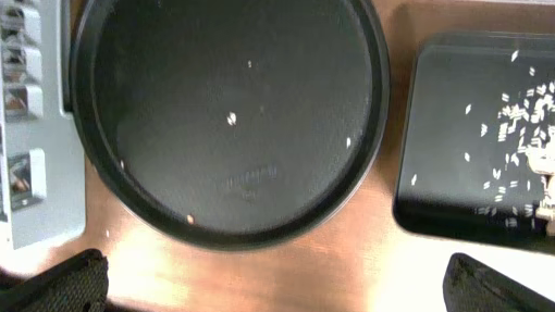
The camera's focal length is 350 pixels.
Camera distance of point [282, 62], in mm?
371 mm
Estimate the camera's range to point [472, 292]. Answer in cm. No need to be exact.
8 cm
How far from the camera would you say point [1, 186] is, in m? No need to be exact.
0.39 m
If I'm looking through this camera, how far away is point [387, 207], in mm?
377 mm
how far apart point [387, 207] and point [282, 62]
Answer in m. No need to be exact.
0.19 m
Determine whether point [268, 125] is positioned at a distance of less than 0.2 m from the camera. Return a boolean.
false
